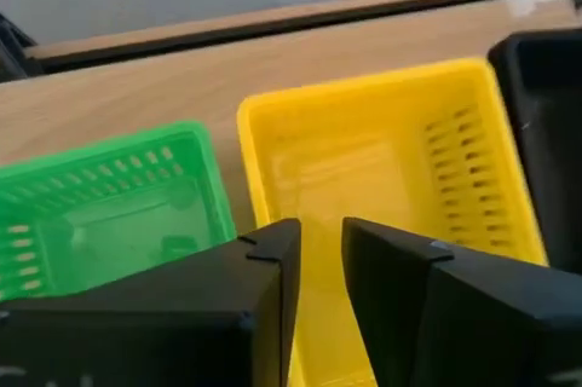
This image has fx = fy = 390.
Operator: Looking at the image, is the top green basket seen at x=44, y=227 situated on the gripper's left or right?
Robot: Left, judging by the image.
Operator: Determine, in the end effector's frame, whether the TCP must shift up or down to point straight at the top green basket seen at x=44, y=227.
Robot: You'd move down.
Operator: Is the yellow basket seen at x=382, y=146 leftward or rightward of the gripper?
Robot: Right.
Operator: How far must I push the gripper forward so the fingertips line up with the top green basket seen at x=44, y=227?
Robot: Around 98 mm forward.
